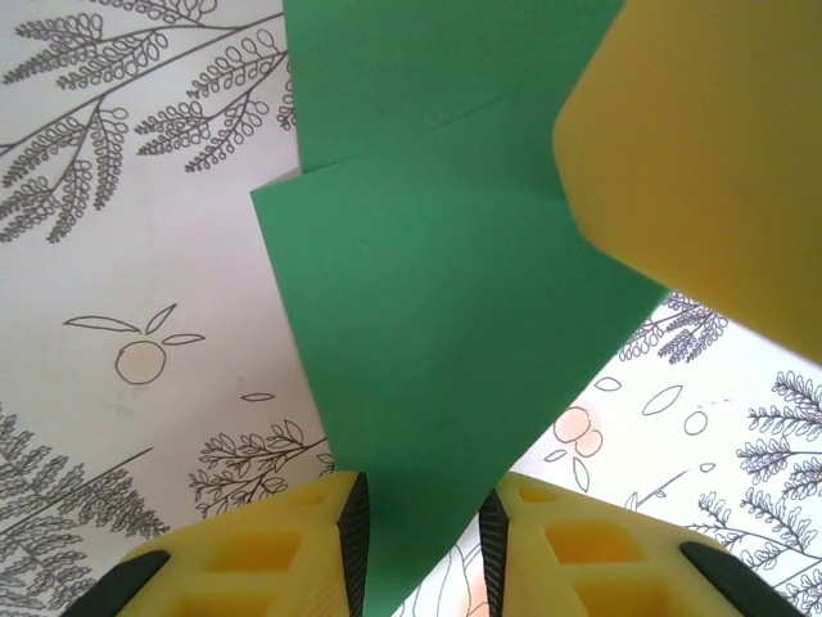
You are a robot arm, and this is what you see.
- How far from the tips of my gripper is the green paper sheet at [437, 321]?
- 32mm
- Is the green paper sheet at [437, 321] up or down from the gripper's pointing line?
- up
